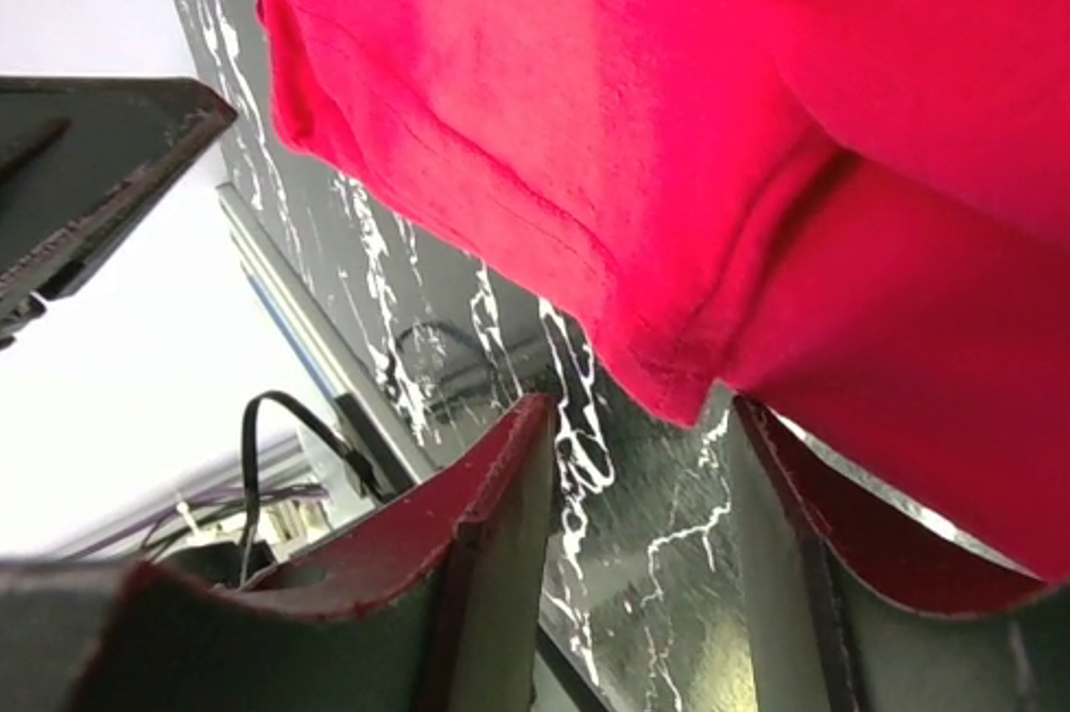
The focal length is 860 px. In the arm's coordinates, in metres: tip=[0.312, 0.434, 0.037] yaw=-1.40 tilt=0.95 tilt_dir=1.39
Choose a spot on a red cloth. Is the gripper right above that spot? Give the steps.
Red cloth: pixel (898, 101)
Going straight down, the gripper lands at: (652, 406)
Offset right in the image: about 0.042 m
Offset up in the image: about 0.069 m
Image right, in the arm's axes = (cos(yaw), sin(yaw)) = (cos(-1.40), sin(-1.40)) = (0.170, -0.985)
Image up, in the arm's axes = (-sin(yaw), cos(yaw)) = (0.985, 0.170)
Move = offset right * image right + offset up * image up = 0.042 * (0.170, -0.985) + 0.069 * (0.985, 0.170) = (0.075, -0.030) m
Target = tip + move = (0.312, 0.434) + (0.075, -0.030) = (0.387, 0.404) m
Distance to move = sqrt(0.075^2 + (-0.030)^2) = 0.081 m
Lined up (within 0.02 m)? 0.081 >= 0.02, so no
